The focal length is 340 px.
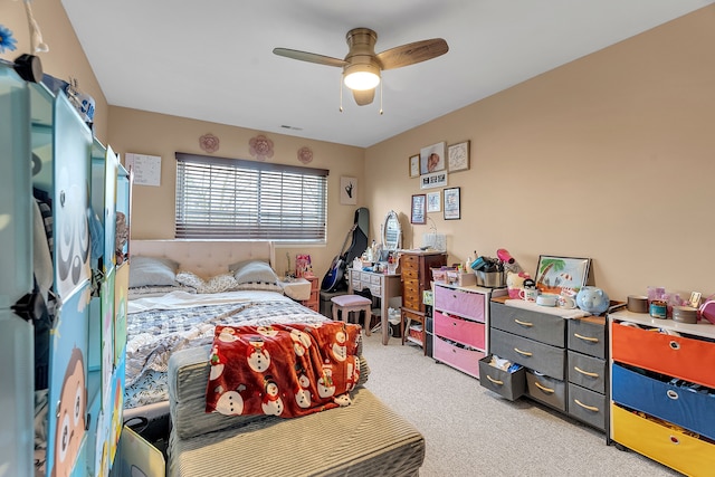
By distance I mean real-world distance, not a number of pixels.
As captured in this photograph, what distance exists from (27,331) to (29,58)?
364 mm

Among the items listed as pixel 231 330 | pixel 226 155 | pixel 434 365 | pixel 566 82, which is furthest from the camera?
pixel 226 155

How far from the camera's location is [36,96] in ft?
1.60

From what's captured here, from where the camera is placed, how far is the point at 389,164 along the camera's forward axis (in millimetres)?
4703

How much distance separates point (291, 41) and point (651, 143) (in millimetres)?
2567

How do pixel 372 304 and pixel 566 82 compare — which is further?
pixel 372 304

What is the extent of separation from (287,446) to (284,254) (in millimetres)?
3487

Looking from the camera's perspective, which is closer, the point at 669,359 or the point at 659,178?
the point at 669,359

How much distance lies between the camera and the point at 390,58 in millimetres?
2145

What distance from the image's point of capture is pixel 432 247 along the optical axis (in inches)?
153

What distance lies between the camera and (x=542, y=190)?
2.87 m

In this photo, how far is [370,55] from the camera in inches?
86.0

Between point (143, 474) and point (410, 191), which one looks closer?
point (143, 474)

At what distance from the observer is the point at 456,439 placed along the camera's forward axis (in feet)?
7.01

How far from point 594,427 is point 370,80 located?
107 inches

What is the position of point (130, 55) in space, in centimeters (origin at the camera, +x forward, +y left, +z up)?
(262, 177, 143)

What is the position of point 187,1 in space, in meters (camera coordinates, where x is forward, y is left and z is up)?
(1.99, 1.01, 1.40)

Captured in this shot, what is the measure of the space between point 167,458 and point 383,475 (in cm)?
102

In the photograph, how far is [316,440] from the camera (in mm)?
1393

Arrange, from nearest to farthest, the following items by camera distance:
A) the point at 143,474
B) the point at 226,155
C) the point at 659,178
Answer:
the point at 143,474 → the point at 659,178 → the point at 226,155

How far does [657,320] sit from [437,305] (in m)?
1.70

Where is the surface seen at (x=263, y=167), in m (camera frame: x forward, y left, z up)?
(4.53, 1.27, 0.96)

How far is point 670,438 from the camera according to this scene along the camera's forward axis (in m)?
1.82
